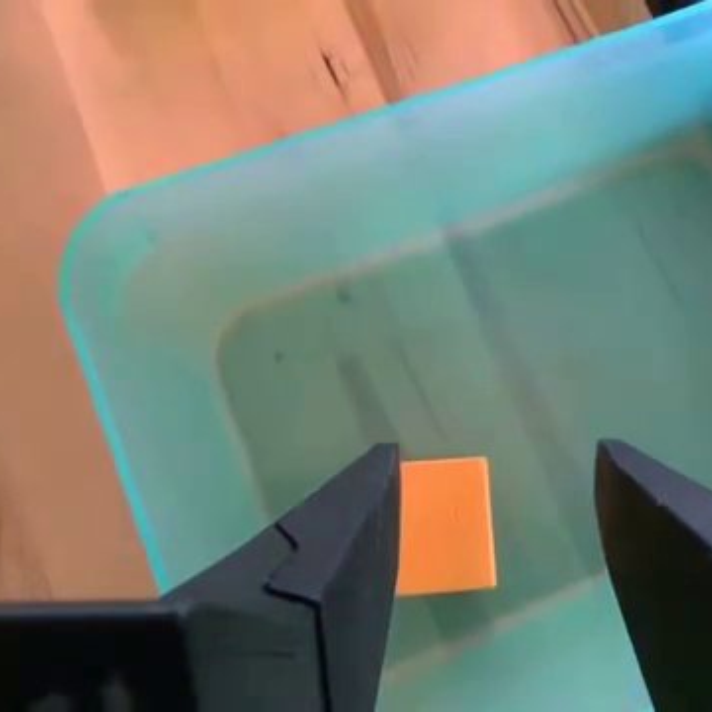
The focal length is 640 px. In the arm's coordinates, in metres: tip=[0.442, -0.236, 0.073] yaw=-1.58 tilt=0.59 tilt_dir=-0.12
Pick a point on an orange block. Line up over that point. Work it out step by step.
Orange block: at (445, 503)
Going straight down, the gripper lands at: (474, 479)
Gap right in the picture: about -0.007 m
Gap up in the picture: about -0.006 m
Picture right, in the arm's axes = (cos(yaw), sin(yaw)) = (cos(-1.58), sin(-1.58)) = (-0.009, -1.000)
Picture up, in the arm's axes = (-sin(yaw), cos(yaw)) = (1.000, -0.009)
Move = gap right * picture right + gap up * picture up = -0.007 * (-0.009, -1.000) + (-0.006) * (1.000, -0.009) = (-0.006, 0.007) m
Goal = tip + move = (0.442, -0.236) + (-0.006, 0.007) = (0.436, -0.229) m
Distance to move = sqrt((-0.006)^2 + 0.007^2) = 0.009 m
Lined up to begin with (within 0.02 m)? 0.009 < 0.02, so yes
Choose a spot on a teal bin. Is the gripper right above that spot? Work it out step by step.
Teal bin: at (657, 244)
Going straight down, the gripper lands at: (474, 479)
Gap right in the picture: about 0.061 m
Gap up in the picture: about 0.075 m
Picture right, in the arm's axes = (cos(yaw), sin(yaw)) = (cos(-1.58), sin(-1.58)) = (-0.009, -1.000)
Picture up, in the arm's axes = (-sin(yaw), cos(yaw)) = (1.000, -0.009)
Move = gap right * picture right + gap up * picture up = 0.061 * (-0.009, -1.000) + 0.075 * (1.000, -0.009) = (0.074, -0.062) m
Goal = tip + move = (0.442, -0.236) + (0.074, -0.062) = (0.516, -0.298) m
Distance to move = sqrt(0.074^2 + (-0.062)^2) = 0.097 m
Lined up (within 0.02 m)? 0.097 >= 0.02, so no
